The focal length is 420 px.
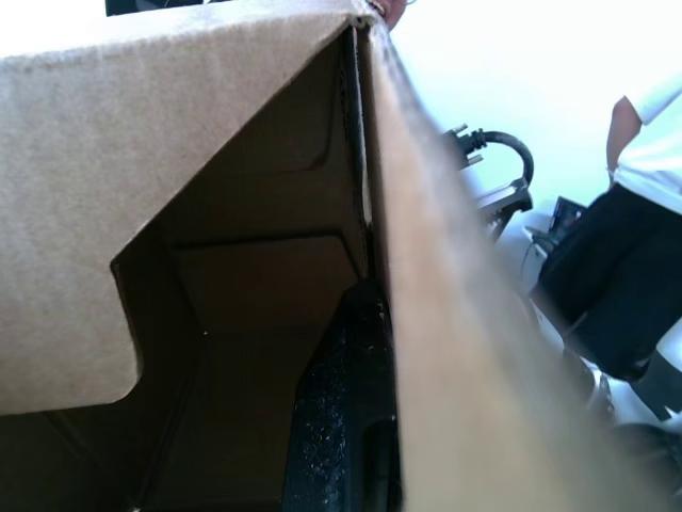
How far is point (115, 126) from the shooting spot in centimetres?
5.3

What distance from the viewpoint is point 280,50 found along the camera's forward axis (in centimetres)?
5.2

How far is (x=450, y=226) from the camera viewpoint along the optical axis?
5.4 centimetres

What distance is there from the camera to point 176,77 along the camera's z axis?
0.170 ft

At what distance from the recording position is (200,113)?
5.4 cm

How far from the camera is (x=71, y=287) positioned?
0.060 m

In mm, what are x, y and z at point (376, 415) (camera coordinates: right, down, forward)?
(5, 24, 62)

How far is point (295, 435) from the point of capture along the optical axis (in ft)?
0.204

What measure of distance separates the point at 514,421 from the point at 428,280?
0.022 m

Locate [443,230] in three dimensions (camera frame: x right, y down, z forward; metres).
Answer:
(0.013, -0.003, 0.054)

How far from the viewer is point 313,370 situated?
0.070 m

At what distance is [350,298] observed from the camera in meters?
0.083

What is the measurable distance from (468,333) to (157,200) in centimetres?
4.4

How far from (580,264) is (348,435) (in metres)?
0.904

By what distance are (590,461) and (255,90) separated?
0.056 m

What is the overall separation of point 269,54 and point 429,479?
0.192 feet

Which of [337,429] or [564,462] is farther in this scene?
[337,429]

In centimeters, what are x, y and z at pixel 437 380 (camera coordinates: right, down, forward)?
(1.3, 1.6, 5.5)
